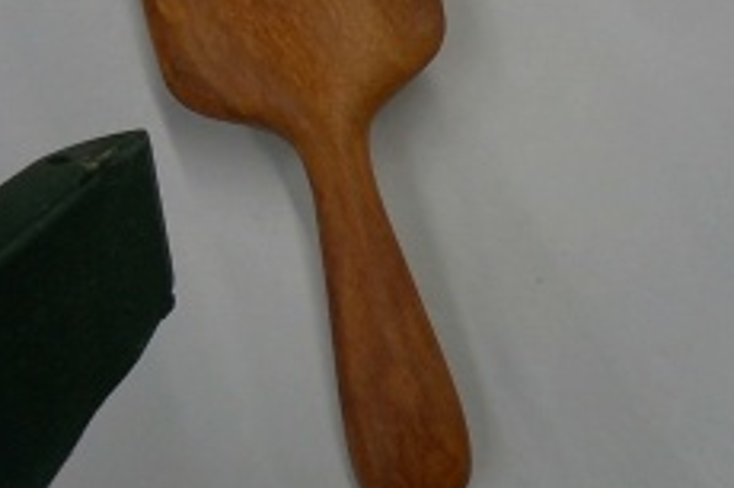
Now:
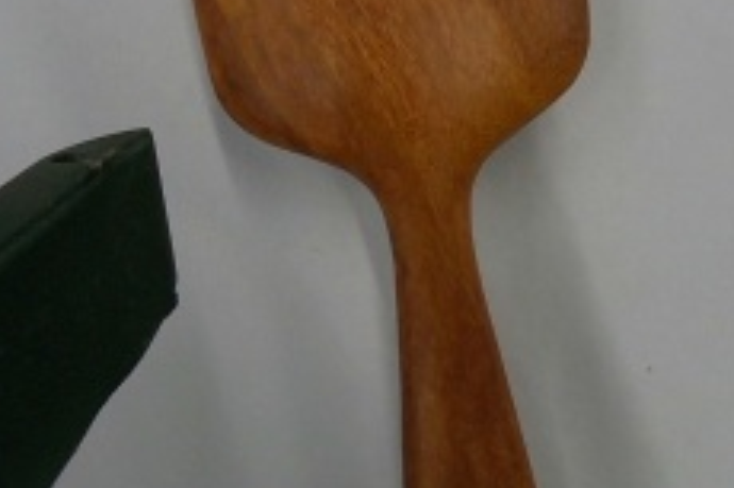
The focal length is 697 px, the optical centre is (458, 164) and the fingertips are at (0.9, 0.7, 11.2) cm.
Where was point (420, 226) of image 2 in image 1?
[329, 159]
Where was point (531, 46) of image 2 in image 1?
[398, 23]
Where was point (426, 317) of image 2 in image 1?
[339, 229]
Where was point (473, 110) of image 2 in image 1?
[360, 69]
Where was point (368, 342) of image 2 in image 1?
[301, 287]
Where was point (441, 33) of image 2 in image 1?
[330, 17]
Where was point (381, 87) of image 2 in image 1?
[289, 58]
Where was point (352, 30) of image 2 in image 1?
[264, 20]
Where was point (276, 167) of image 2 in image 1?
[216, 142]
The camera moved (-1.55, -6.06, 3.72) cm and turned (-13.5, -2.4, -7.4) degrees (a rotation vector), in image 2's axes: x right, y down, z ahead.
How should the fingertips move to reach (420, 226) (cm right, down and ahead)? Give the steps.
In image 1: (329, 159)
Lens distortion: small
Corrected for the turn = (329, 159) rotated by (13.5, 2.4, 7.4) degrees = (368, -23)
Disparity in y = -23 - 226 = -249 px
Pixels from centre = -23 - 164 = -187 px
Depth = (focal length * move down - pixels from centre * move ahead) / disparity = (697 * (-6.06) - (-187) * 3.72) / (-249) = (-4223.82 - (-695.64)) / (-249) = -3528.18 / (-249) = 14.2 cm
Right of the camera = (x - centre x) * depth / focal length = (420 - 458) * 14.2 / 697 = -0.8 cm
Down from the camera = (y - centre y) * depth / focal length = (226 - 164) * 14.2 / 697 = 1.3 cm
From the fingertips = (right, down, depth) - fingertips = (-0.8, 1.3, 14.2) - (0.9, 0.7, 11.2) = (-1.7, 0.6, 3.0) cm
Between the fingers? no
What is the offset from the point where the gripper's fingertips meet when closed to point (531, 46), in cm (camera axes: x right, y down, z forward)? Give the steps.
In image 1: (398, 23)
Lens distortion: small
Corrected for the turn = (398, 23) rotated by (13.5, 2.4, 7.4) degrees = (455, -164)
Disparity in y = -164 - 46 = -210 px
Pixels from centre = -164 - 164 = -328 px
Depth = (focal length * move down - pixels from centre * move ahead) / disparity = (697 * (-6.06) - (-328) * 3.72) / (-210) = (-4223.82 - (-1220.16)) / (-210) = -3003.66 / (-210) = 14.3 cm
Right of the camera = (x - centre x) * depth / focal length = (531 - 458) * 14.3 / 697 = 1.5 cm
Down from the camera = (y - centre y) * depth / focal length = (46 - 164) * 14.3 / 697 = -2.4 cm
From the fingertips = (right, down, depth) - fingertips = (1.5, -2.4, 14.3) - (0.9, 0.7, 11.2) = (0.6, -3.1, 3.1) cm
Between the fingers? no
